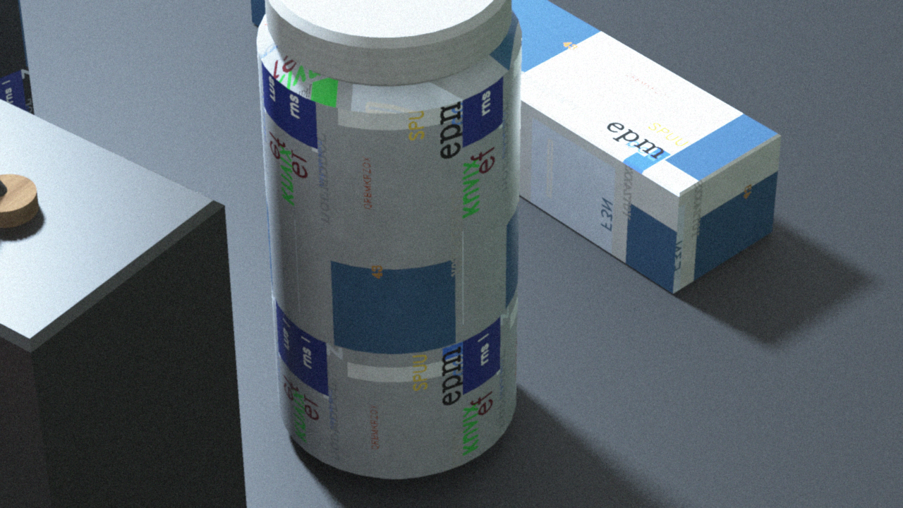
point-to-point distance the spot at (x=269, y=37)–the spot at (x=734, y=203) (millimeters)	193
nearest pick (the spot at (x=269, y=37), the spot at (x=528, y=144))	spot at (x=269, y=37)
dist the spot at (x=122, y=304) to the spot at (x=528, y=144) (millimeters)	235
